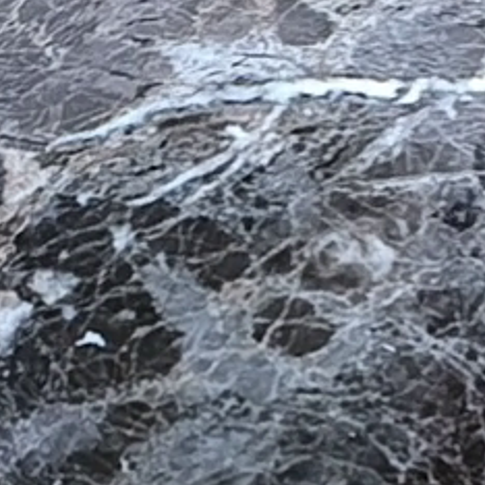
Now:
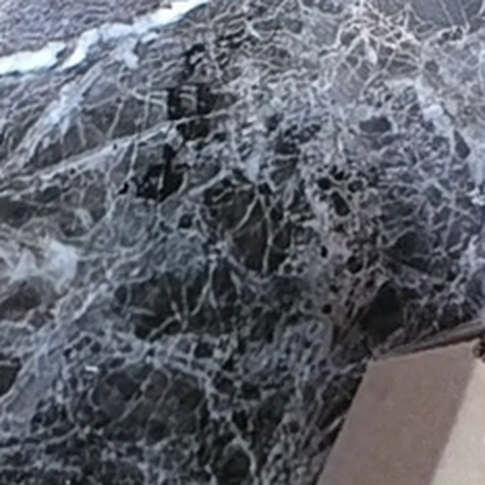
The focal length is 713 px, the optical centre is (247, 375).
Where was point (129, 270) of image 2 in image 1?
[430, 278]
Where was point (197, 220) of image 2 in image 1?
[483, 254]
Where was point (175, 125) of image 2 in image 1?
[477, 174]
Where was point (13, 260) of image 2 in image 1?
[343, 245]
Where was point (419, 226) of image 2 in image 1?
out of view
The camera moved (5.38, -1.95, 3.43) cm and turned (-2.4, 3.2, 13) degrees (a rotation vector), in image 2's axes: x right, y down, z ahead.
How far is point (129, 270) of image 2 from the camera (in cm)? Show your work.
Match in image 1: (430, 278)
Lens distortion: small
With the camera's turn undone = (430, 278) rotated by (2.4, -3.2, -13) degrees = (360, 215)
Parallax in x = 360 − 129 = 231 px
Pixels from centre = 360 − 247 = 113 px
Depth = (focal length × move right − pixels from centre × move ahead) ÷ parallax = (713 × 5.38 − 113 × 3.43) ÷ 231 = (3835.94 − 387.59) ÷ 231 = 3448.35 ÷ 231 = 14.9 cm
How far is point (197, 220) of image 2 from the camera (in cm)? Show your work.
Match in image 1: (483, 254)
Lens distortion: too large to triangulate
Estimated depth ≈ 14.8 cm
